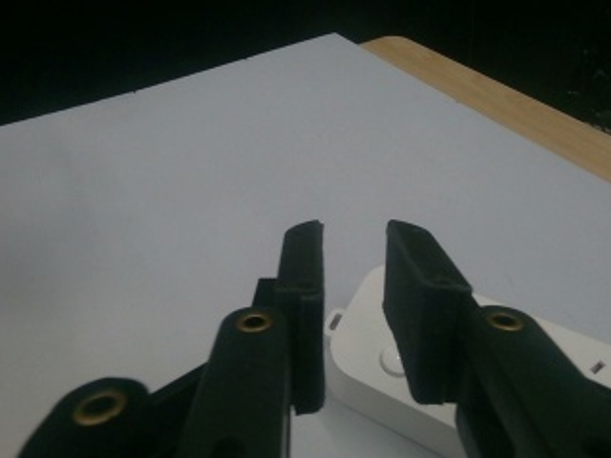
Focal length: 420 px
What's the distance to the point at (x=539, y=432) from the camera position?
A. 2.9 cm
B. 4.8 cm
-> B.
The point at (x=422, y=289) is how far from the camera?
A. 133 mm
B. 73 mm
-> B.
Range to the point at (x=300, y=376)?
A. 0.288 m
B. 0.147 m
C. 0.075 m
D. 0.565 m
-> C.
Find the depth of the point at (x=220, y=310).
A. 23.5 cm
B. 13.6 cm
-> A.
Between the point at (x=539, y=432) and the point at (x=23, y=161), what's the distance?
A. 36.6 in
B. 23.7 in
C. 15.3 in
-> C.
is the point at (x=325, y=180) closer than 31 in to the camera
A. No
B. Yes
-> B.
